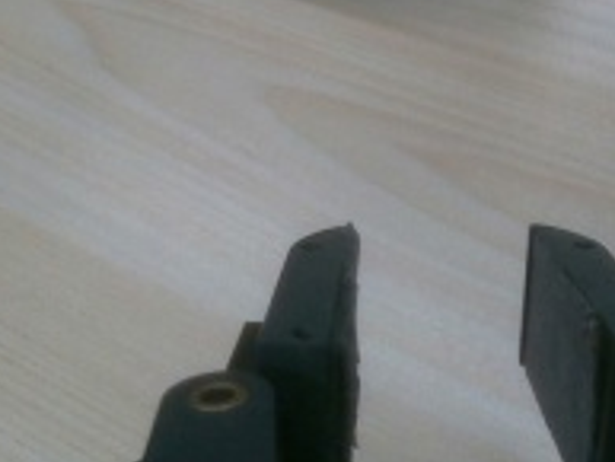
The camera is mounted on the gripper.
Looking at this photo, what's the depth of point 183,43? 0.217 metres
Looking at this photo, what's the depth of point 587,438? 0.075 metres
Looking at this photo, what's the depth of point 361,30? 0.205 metres
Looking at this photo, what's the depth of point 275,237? 0.181 metres
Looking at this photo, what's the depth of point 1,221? 0.202 metres
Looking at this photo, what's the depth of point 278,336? 0.077 metres
